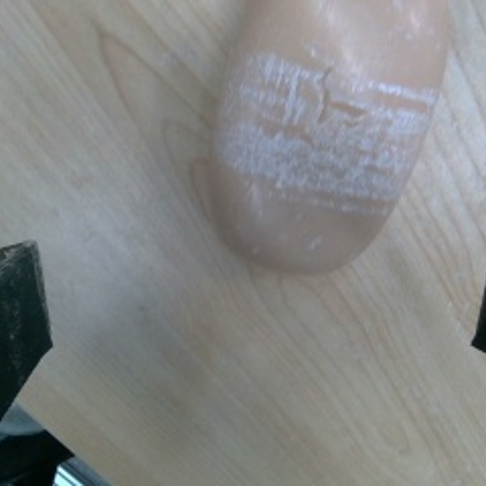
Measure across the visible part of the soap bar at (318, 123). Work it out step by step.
Physical span ≈ 5.5 cm
Opposite edges: (221, 99), (420, 149)
Apparent span = √((420 - 221)² + (149 - 99)²) = 205 px
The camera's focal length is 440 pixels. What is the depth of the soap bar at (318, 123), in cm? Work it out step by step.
Depth = focal length · physical span / apparent span = 440 · 5.5 / 205 = 11.8 cm
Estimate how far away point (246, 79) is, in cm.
11.2
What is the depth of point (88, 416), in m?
0.189
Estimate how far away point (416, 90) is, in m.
0.111
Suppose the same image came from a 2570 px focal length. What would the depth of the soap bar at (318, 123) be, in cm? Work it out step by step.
Depth = focal length · physical span / apparent span = 2570 · 5.5 / 205 = 69.0 cm
